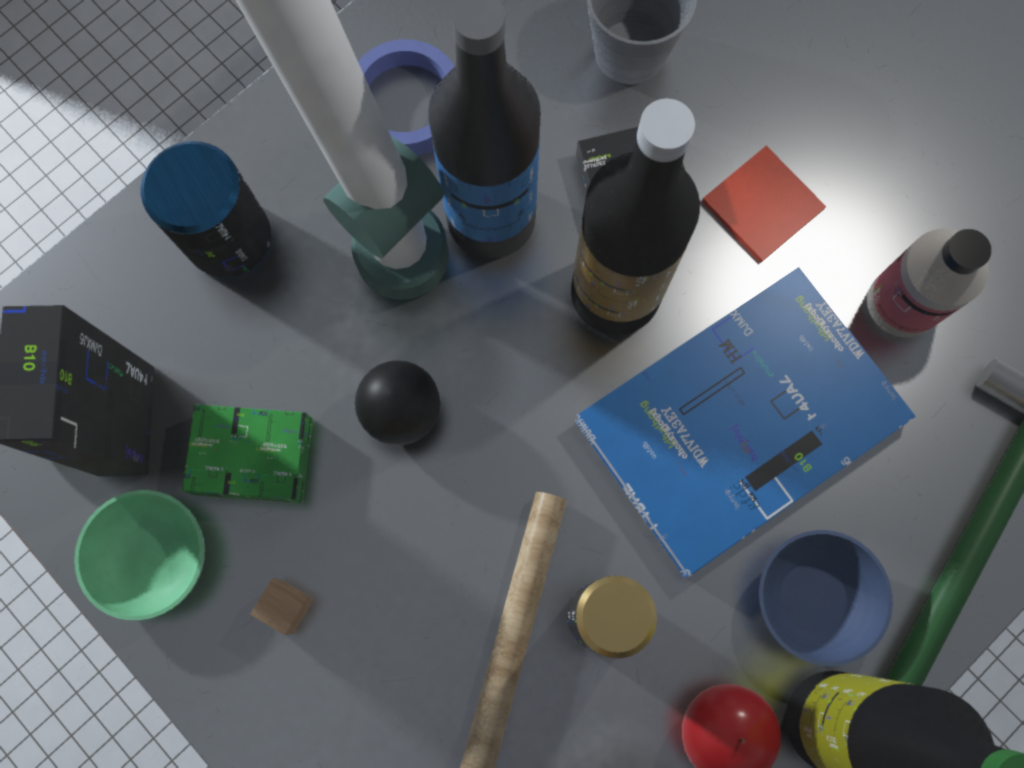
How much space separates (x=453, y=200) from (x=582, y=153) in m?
0.145

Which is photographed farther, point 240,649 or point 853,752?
point 240,649

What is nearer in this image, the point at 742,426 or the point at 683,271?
the point at 742,426

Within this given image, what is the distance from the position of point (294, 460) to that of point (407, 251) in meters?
0.185

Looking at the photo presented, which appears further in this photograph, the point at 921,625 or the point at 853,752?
the point at 921,625

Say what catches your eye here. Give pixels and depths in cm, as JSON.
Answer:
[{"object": "cube", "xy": [282, 606], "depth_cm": 77.4}, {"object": "bowl", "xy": [139, 555], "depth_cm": 81.0}]

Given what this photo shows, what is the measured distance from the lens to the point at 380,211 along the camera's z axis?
71.5 centimetres

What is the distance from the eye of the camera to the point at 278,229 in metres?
0.873

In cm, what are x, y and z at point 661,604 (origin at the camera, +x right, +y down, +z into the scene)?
(11.7, 17.2, 80.4)

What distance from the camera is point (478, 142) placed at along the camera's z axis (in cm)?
67.0

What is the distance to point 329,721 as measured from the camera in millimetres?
786

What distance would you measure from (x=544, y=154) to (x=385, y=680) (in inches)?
17.89

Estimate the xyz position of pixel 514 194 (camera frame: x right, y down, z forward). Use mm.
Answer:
(2, -138, 748)

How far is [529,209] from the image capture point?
0.805 meters

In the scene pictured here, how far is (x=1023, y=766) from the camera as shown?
49.2 centimetres

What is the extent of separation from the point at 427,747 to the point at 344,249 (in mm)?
407

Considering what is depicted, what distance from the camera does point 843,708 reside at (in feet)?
2.180

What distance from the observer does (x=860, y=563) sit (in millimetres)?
788
